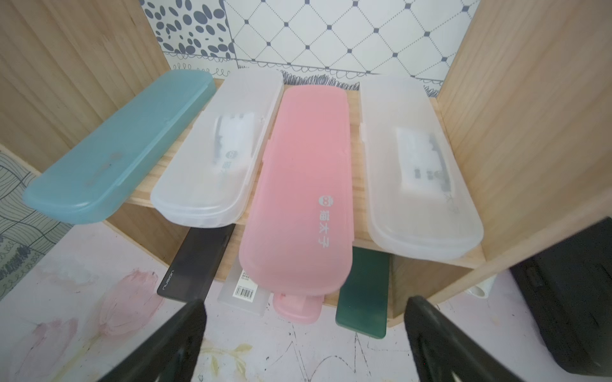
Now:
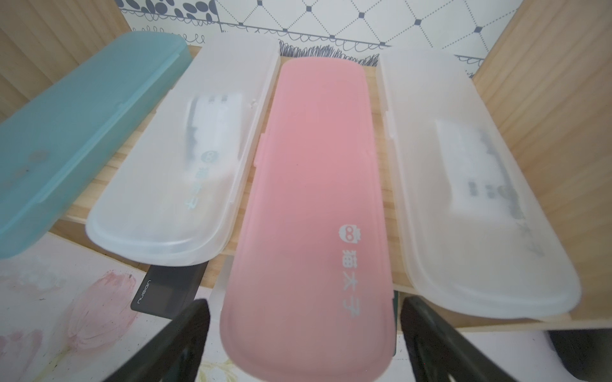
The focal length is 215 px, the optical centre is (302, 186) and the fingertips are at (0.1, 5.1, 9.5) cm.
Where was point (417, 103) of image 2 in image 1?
[384, 117]
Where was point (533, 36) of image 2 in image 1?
[467, 65]
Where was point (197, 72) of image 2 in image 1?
[221, 98]
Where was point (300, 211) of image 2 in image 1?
[293, 189]
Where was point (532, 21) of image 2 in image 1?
[467, 53]
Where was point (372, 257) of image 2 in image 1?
[340, 215]
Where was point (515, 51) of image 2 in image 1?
[459, 75]
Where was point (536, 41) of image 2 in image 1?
[469, 69]
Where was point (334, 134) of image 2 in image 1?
[320, 140]
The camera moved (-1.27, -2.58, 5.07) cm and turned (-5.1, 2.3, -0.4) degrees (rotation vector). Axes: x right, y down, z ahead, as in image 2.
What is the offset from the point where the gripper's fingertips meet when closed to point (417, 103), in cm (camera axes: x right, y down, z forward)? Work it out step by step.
Match in image 1: (384, 117)
Lens distortion: small
With the camera's turn undone = (384, 117) rotated by (5.1, -2.3, 0.4) degrees = (377, 97)
Disparity in x = 377 - 417 = -40 px
Pixels from centre = 377 - 302 = 75 px
Depth = (focal length * move right - pixels from centre * move ahead) / disparity = (215 * (-1.27) - 75 * 5.07) / (-40) = (-273.05 - 380.25) / (-40) = -653.3 / (-40) = 16.3 cm
Right of the camera: about 8.7 cm
Down from the camera: about -5.9 cm
From the fingertips = (right, down, depth) - fingertips = (8.7, -5.9, 16.3) - (0.1, 5.1, 9.5) = (8.6, -11.0, 6.8) cm
Would the fingertips close on that exact spot? no
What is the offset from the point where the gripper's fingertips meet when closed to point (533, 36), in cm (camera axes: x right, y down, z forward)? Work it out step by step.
Match in image 1: (467, 65)
Lens distortion: small
With the camera's turn undone = (467, 65) rotated by (5.1, -2.3, 0.4) degrees = (463, 44)
Disparity in x = 463 - 533 = -70 px
Pixels from centre = 463 - 302 = 161 px
Depth = (focal length * move right - pixels from centre * move ahead) / disparity = (215 * (-1.27) - 161 * 5.07) / (-70) = (-273.05 - 816.27) / (-70) = -1089.32 / (-70) = 15.6 cm
Right of the camera: about 16.9 cm
Down from the camera: about -10.2 cm
From the fingertips = (right, down, depth) - fingertips = (16.9, -10.2, 15.6) - (0.1, 5.1, 9.5) = (16.8, -15.3, 6.1) cm
Would the fingertips close on that exact spot? no
